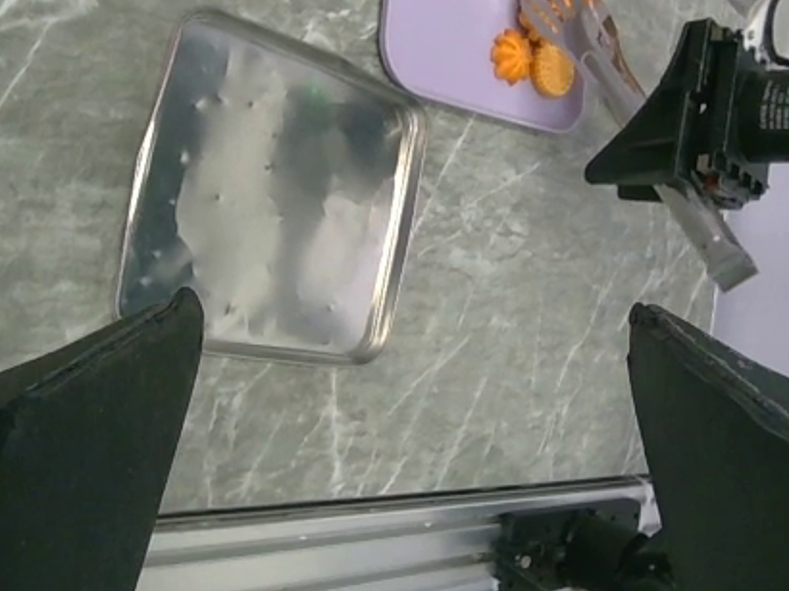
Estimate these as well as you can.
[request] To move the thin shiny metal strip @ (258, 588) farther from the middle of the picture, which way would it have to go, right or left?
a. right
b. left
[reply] b. left
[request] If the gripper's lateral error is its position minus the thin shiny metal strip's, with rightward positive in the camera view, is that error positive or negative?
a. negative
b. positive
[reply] b. positive
